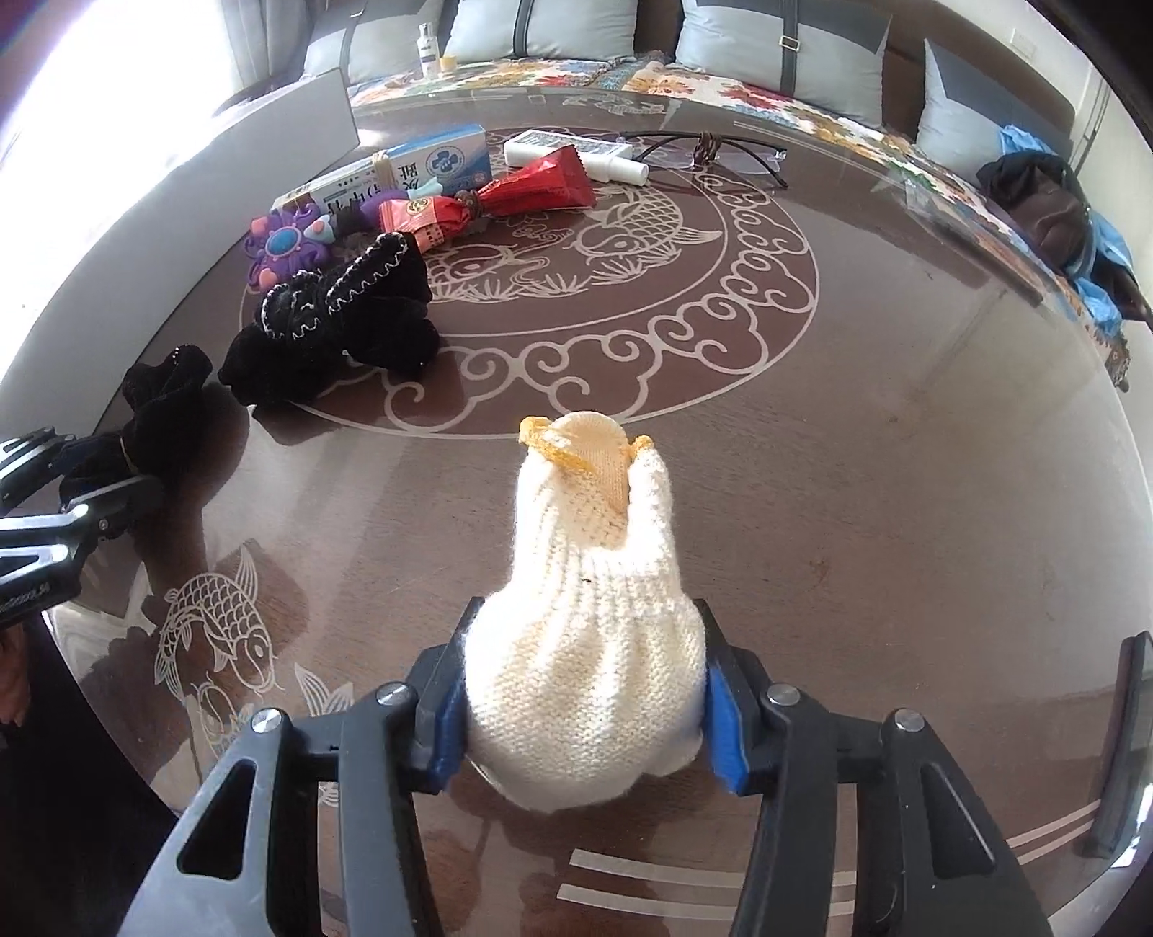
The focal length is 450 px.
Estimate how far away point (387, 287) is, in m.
0.14
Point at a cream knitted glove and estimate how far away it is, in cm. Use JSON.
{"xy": [591, 576], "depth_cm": 9.8}
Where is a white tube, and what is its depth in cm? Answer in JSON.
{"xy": [608, 165], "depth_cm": 22.6}
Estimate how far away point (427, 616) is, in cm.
12.8
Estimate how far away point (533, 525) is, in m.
0.10
